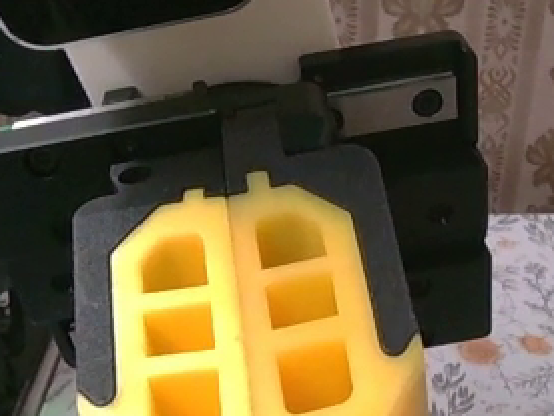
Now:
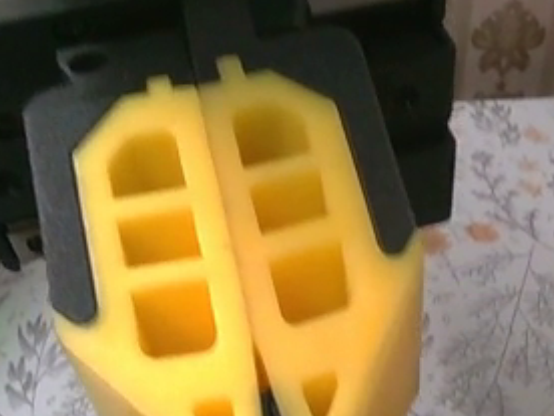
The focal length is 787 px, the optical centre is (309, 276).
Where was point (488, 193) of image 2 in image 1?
[541, 305]
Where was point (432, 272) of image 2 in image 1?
[484, 381]
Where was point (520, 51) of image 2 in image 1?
out of view
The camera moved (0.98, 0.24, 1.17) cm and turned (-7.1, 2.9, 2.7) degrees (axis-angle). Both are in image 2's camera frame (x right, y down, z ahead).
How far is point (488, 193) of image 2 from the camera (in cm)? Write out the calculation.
Match in image 1: (541, 305)
Lens distortion: small
With the camera's turn undone = (541, 305) rotated by (7.1, -2.9, -2.7) degrees = (498, 198)
Disparity in x = 498 - 488 = 10 px
Pixels from centre = 498 - 309 = 189 px
Depth = (focal length × move right - pixels from centre × move ahead) / disparity = (787 × 0.98 - 189 × 1.17) / 10 = (771.26 - 221.13) / 10 = 550.13 / 10 = 55.0 cm
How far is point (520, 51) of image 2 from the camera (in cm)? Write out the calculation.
Match in image 1: out of view, so can't triangulate
Estimated depth ≈ 72.2 cm
